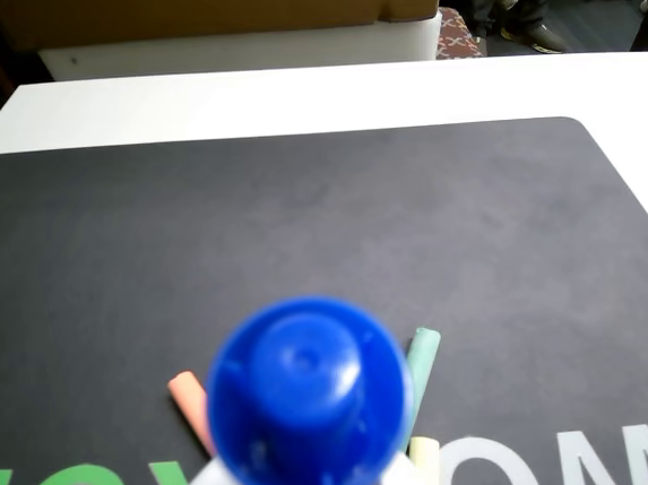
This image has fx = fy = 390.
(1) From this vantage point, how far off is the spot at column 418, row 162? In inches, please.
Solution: 8.7 inches.
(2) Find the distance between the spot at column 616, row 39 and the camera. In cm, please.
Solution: 159.5 centimetres.
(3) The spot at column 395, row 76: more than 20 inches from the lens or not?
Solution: Nope.
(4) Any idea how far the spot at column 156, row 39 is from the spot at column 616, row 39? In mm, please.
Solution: 1937 millimetres.
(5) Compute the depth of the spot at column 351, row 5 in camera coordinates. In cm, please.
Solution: 35.3 centimetres.
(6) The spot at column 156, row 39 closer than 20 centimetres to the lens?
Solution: Nope.
